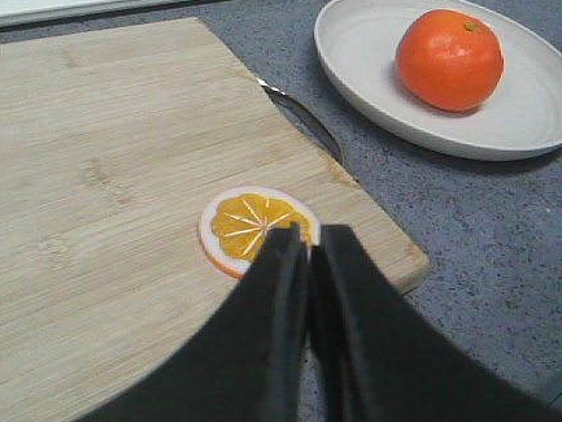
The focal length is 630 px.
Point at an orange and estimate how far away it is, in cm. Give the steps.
Location: (447, 59)
Opposite edges: (405, 32), (495, 86)
Span in the image = sqrt((495 - 405)**2 + (86 - 32)**2) = 105 px
Real span ~ 6.9 cm
Distance = focal length * real span / span in the image = 630 * 6.9 / 105 = 41.4 cm
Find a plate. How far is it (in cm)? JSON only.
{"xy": [539, 107], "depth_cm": 46.5}
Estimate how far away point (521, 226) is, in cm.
36.6
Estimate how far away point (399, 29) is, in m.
0.512
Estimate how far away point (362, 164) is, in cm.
38.2
